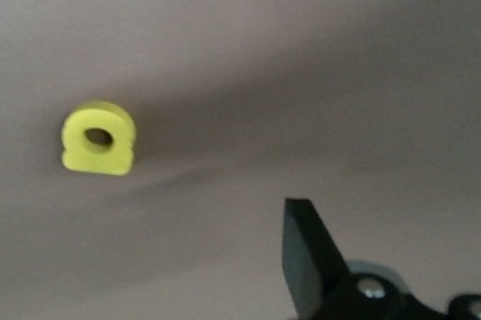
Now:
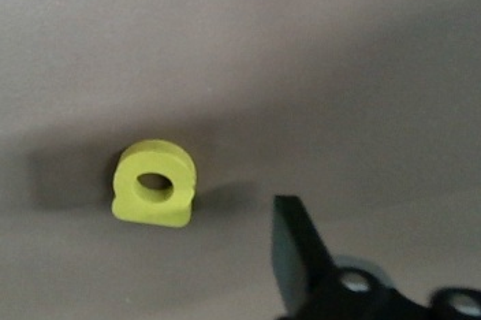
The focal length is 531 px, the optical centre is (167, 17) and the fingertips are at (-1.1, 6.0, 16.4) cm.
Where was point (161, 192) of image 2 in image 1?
[104, 145]
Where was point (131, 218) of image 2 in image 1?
[80, 168]
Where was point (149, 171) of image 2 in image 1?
[93, 127]
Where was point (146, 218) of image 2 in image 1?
[93, 167]
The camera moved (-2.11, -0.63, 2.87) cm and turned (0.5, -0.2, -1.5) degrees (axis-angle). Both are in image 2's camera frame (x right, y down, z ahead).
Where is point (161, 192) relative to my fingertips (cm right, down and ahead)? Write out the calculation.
Same point in image 1: (104, 145)
Lens distortion: small
Corrected for the turn = (104, 145) rotated by (-0.5, 0.2, 1.5) degrees = (102, 148)
Shift in x = 102 - 161 = -59 px
Pixels from centre = 102 - 167 = -65 px
Depth = (focal length × move right - pixels from centre × move ahead) / shift = (531 × (-2.11) - (-65) × 2.87) / (-59) = (-1120.41 - (-186.55)) / (-59) = -933.86 / (-59) = 15.8 cm
Right of the camera = (x - centre x) × depth / focal length = (161 - 167) × 15.8 / 531 = -0.2 cm
Down from the camera = (y - centre y) × depth / focal length = (192 - 17) × 15.8 / 531 = 5.2 cm
Offset = (right, down, depth) - fingertips = (-0.2, 5.2, 15.8) - (-1.1, 6.0, 16.4) = (0.9, -0.8, -0.6) cm
If I closed now, would that point be between the fingertips? yes
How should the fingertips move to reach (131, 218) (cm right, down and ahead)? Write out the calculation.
Same point in image 1: (80, 168)
Lens distortion: small
Corrected for the turn = (80, 168) rotated by (-0.5, 0.2, 1.5) degrees = (78, 171)
Shift in x = 78 - 131 = -53 px
Pixels from centre = 78 - 167 = -89 px
Depth = (focal length × move right - pixels from centre × move ahead) / shift = (531 × (-2.11) - (-89) × 2.87) / (-53) = (-1120.41 - (-255.43)) / (-53) = -864.98 / (-53) = 16.3 cm
Right of the camera = (x - centre x) × depth / focal length = (131 - 167) × 16.3 / 531 = -1.1 cm
Down from the camera = (y - centre y) × depth / focal length = (218 - 17) × 16.3 / 531 = 6.2 cm
Offset = (right, down, depth) - fingertips = (-1.1, 6.2, 16.3) - (-1.1, 6.0, 16.4) = (0.0, 0.2, -0.1) cm
If I closed now, would that point be between the fingertips? yes
